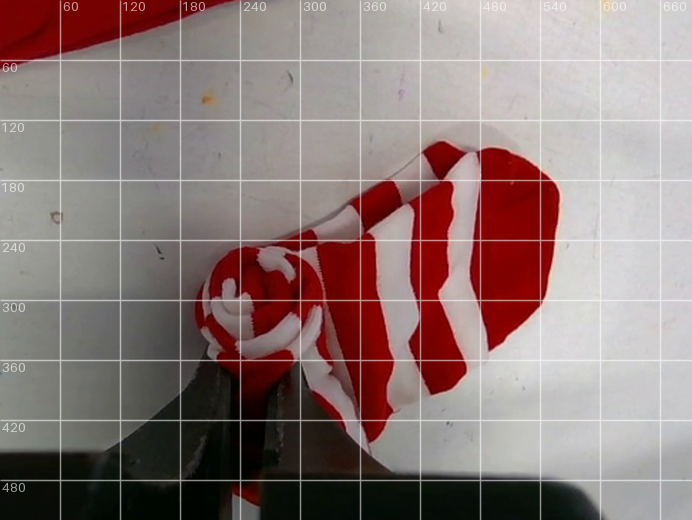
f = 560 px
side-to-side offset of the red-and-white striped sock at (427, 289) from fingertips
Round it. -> Right by 0.05 m.
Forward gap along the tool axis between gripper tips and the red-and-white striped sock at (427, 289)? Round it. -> About 0.03 m.
